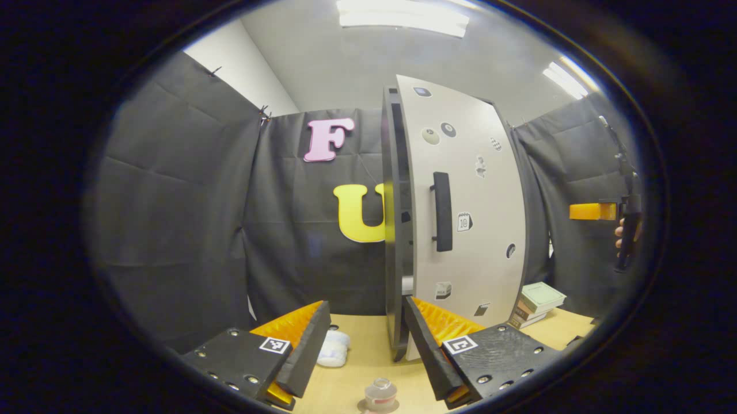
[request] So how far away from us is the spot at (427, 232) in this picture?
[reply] Roughly 13.1 cm.
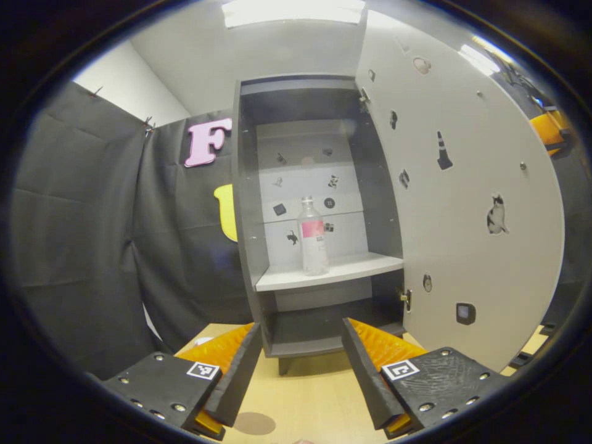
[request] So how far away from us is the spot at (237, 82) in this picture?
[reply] Roughly 14.4 cm.
